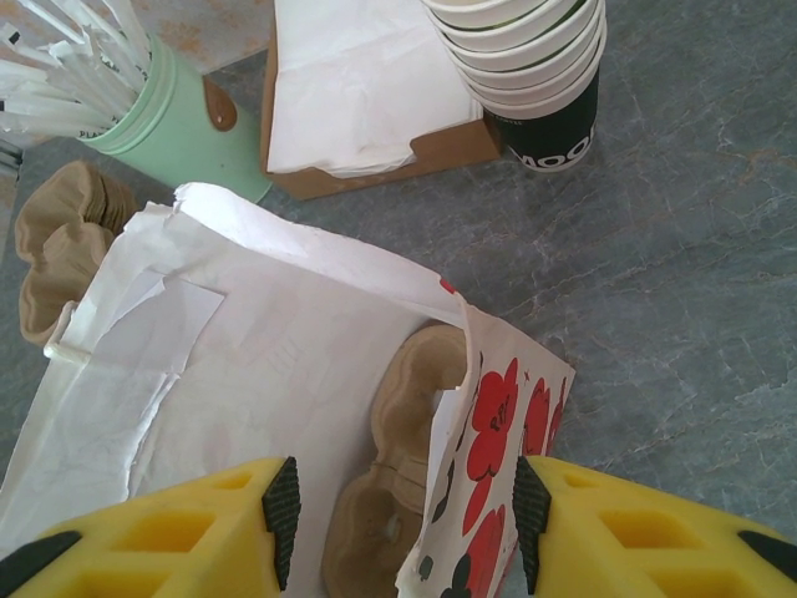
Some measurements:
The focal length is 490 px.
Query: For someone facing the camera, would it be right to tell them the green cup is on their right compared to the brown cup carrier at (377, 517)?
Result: Yes.
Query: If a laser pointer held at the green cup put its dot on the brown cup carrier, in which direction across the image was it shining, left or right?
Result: Right.
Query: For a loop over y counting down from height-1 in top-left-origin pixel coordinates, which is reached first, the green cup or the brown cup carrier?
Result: The brown cup carrier.
